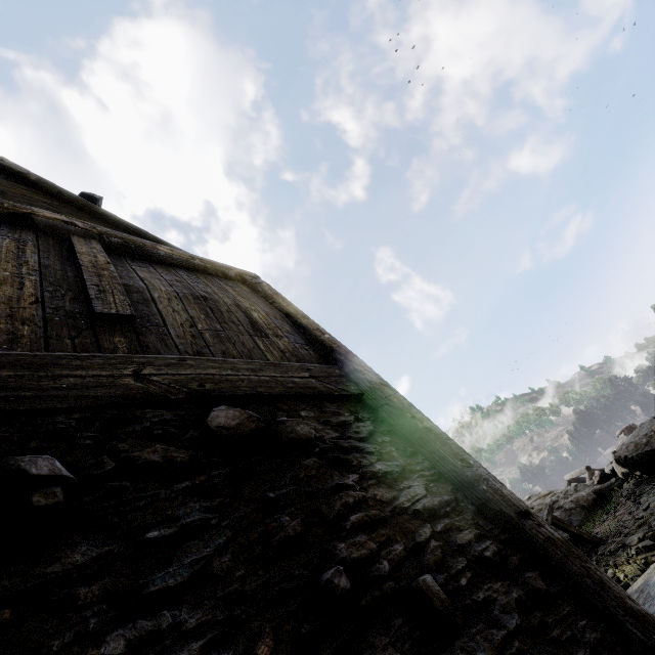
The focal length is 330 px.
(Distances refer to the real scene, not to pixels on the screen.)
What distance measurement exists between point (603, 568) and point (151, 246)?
7599 millimetres

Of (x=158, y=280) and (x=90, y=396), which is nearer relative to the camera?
(x=90, y=396)

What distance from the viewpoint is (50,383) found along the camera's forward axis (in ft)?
5.19

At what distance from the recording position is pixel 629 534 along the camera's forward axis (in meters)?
5.52

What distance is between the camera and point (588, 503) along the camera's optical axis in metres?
9.33

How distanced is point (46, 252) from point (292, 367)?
2260mm

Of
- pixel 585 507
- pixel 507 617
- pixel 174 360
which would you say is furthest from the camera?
pixel 585 507

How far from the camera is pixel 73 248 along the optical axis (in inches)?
116

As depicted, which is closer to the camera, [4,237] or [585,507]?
[4,237]

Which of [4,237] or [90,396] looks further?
[4,237]

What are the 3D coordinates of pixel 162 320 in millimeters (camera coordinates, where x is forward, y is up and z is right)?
(2588, 53, -1306)

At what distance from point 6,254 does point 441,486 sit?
3596 millimetres

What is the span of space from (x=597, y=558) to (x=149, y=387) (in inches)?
282

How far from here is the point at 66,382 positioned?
5.34ft

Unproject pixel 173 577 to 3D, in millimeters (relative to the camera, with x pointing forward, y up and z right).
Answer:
(1156, -883, -544)

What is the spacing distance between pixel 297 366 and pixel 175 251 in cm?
233

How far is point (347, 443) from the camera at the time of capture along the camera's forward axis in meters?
2.28

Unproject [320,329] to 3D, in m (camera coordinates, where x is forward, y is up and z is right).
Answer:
(3.79, -0.02, -0.08)

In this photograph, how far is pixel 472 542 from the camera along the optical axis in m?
1.91

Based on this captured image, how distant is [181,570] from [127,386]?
3.27 feet

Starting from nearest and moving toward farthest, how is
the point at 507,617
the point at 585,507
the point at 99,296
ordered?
1. the point at 507,617
2. the point at 99,296
3. the point at 585,507

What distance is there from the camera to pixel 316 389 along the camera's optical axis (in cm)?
267

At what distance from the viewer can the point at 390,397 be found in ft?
9.79
